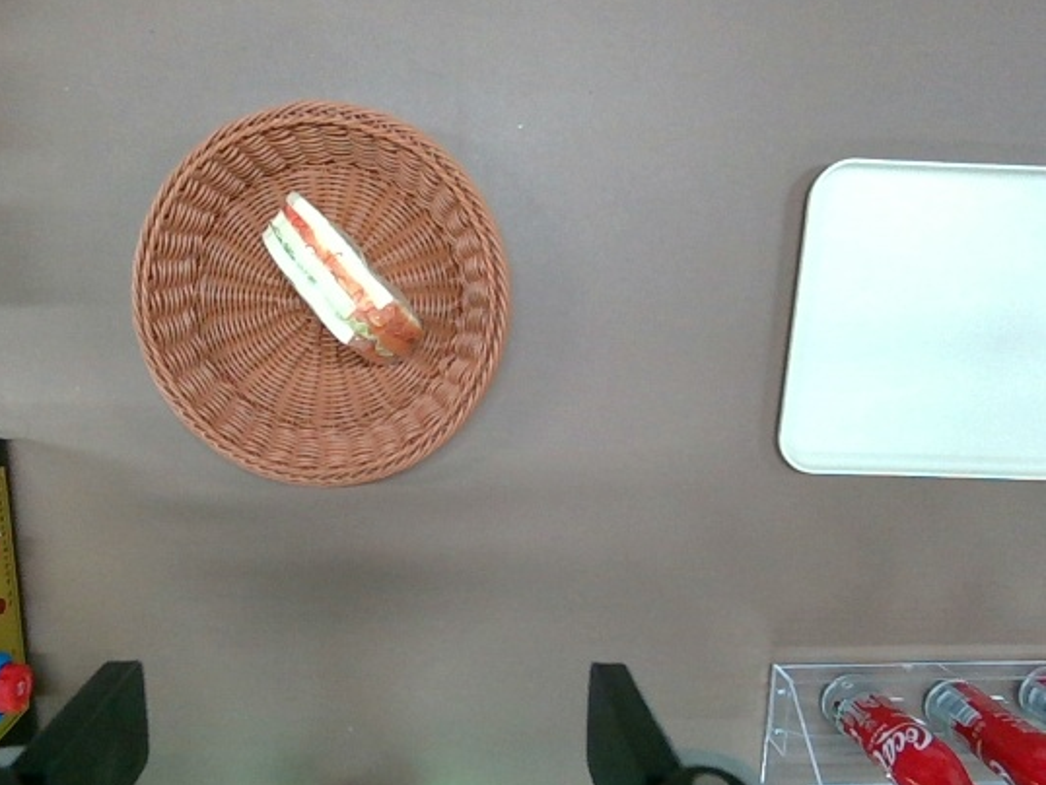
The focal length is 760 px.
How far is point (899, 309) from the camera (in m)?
0.639
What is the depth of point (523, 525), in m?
0.676
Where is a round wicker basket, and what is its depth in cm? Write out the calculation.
Pixel: (199, 375)
Edges: (185, 158), (457, 430)
Size in the image = sqrt((457 - 185)^2 + (430 - 158)^2) = 385 px
True size: about 29.4 cm
Depth = focal length * true size / size in the image = 760 * 29.4 / 385 = 58.0 cm
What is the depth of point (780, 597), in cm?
69.3
